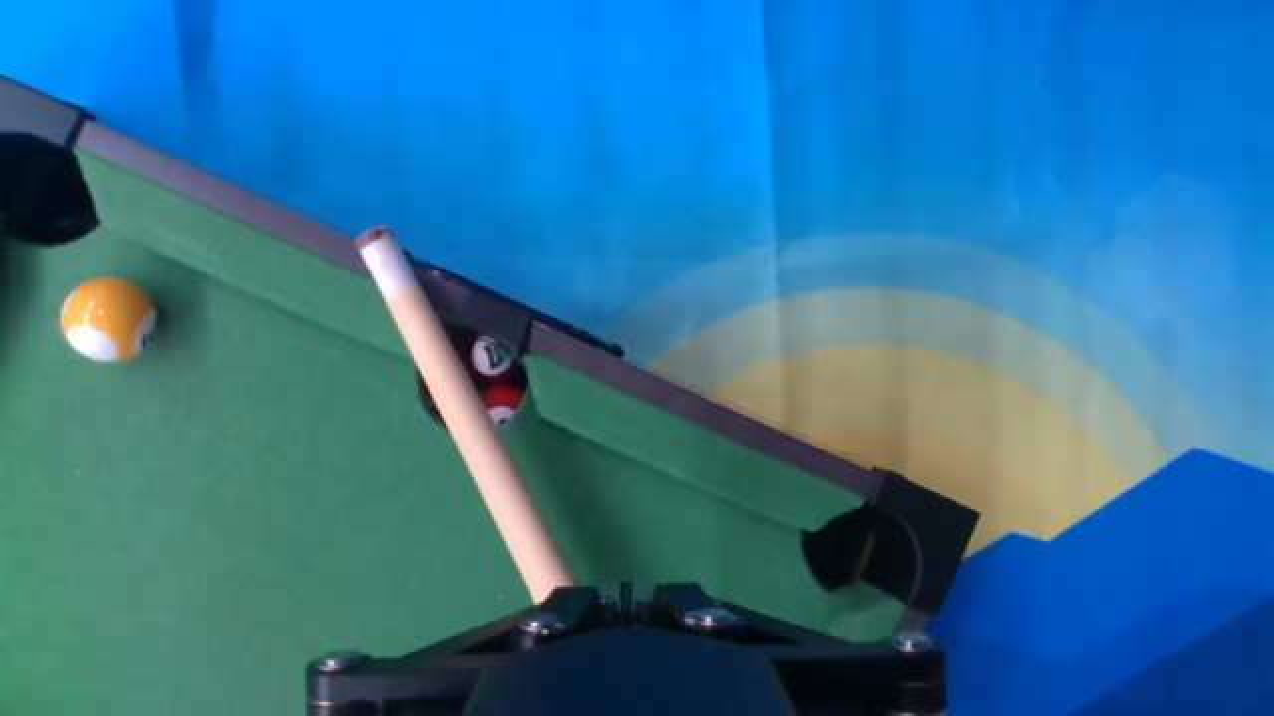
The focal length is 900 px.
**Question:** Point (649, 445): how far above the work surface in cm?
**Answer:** 1.5 cm

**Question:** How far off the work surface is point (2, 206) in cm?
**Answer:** 0.0 cm

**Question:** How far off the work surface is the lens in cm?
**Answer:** 30.3 cm

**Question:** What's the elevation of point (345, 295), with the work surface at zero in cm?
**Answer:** 1.6 cm

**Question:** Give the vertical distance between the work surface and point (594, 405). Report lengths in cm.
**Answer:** 1.5 cm

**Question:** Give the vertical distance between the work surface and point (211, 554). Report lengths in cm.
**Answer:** 0.0 cm

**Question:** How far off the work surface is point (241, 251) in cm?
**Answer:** 1.5 cm

